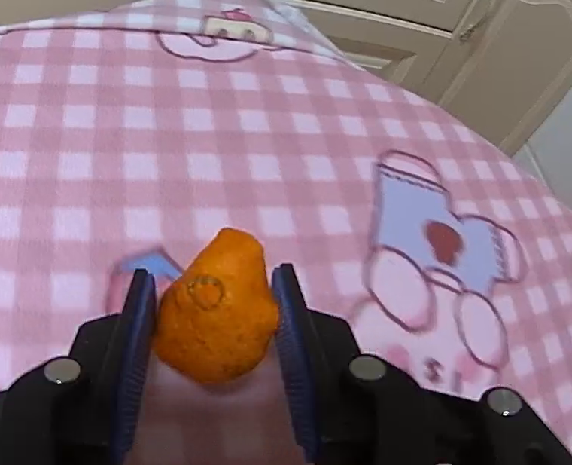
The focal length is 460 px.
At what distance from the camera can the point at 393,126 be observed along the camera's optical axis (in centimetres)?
22.0

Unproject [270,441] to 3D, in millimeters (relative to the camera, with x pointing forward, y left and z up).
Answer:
(131, 3, -63)

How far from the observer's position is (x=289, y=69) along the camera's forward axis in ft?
0.712

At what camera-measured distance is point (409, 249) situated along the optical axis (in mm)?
184

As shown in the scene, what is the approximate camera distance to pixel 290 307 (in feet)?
0.342

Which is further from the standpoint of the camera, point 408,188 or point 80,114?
point 408,188

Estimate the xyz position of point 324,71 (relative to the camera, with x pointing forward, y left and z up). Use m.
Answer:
(0.224, -0.021, 0.080)

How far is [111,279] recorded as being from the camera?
0.456ft

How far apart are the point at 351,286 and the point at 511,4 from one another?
0.718m

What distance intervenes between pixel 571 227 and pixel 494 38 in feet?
2.032

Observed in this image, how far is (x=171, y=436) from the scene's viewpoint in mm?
122

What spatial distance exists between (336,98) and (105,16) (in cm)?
11.9

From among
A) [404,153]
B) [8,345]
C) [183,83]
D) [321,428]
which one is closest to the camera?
[321,428]

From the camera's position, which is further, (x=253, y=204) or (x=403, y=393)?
(x=253, y=204)

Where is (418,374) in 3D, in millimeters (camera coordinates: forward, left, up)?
(157, -48, -51)

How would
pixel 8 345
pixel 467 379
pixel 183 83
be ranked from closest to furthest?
pixel 8 345
pixel 467 379
pixel 183 83

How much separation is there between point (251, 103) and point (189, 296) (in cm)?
11.4

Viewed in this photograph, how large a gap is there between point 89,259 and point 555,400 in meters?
0.197

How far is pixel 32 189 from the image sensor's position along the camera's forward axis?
5.65 inches

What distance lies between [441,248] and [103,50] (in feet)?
0.565

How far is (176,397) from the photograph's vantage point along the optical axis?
0.129 metres

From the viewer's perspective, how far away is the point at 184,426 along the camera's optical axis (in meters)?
0.125

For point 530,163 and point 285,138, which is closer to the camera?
point 285,138
